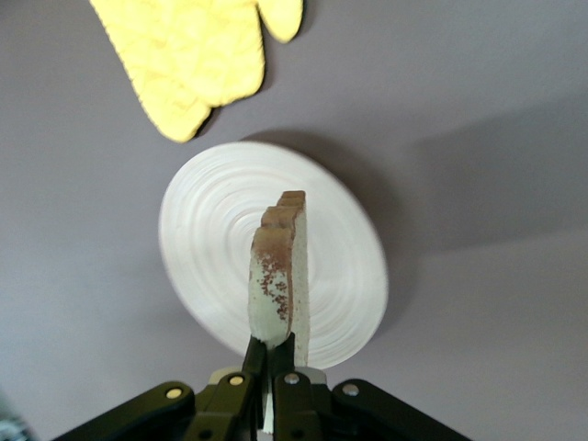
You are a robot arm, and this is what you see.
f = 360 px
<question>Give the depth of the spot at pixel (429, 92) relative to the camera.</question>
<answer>12.7 inches</answer>
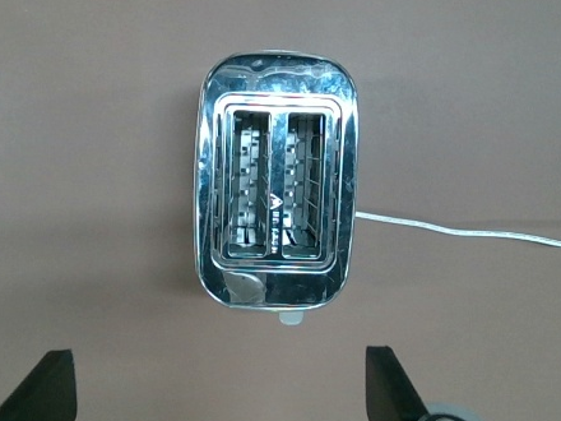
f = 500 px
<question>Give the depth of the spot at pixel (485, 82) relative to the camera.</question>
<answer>25.7 inches</answer>
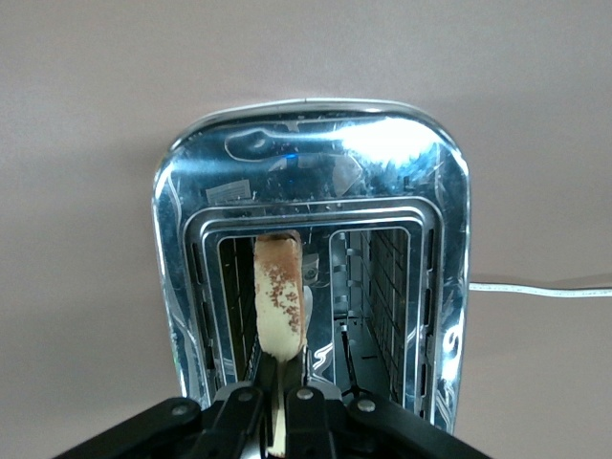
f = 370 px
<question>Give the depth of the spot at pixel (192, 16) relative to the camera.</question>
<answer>11.8 inches</answer>
